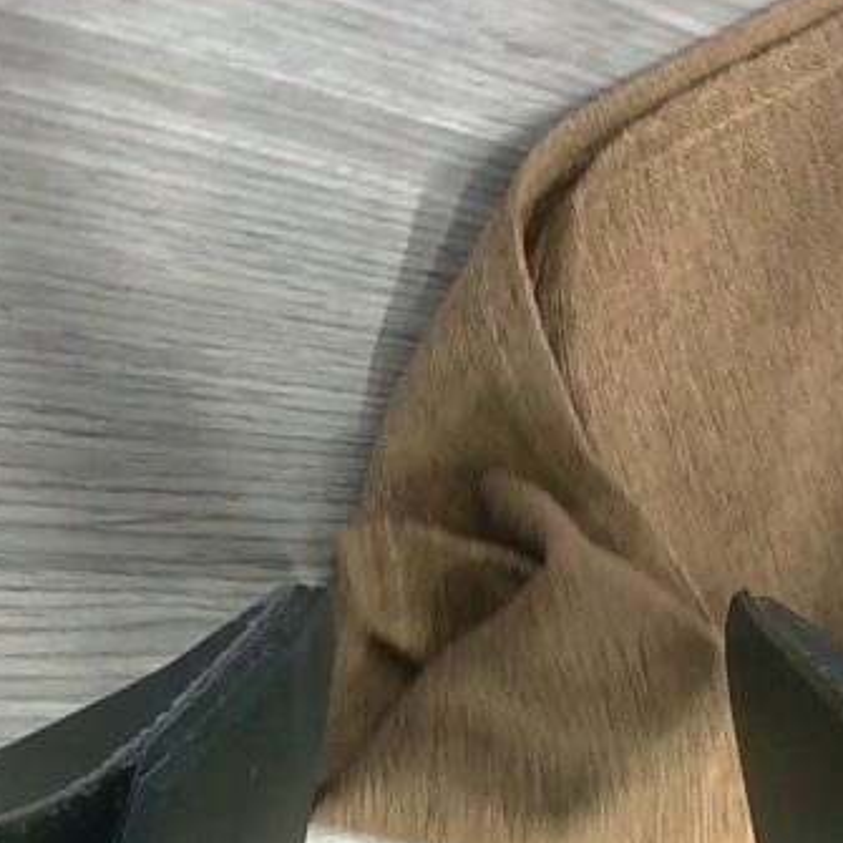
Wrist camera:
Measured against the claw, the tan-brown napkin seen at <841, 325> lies right.
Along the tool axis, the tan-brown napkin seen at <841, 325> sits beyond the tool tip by 70 millimeters.
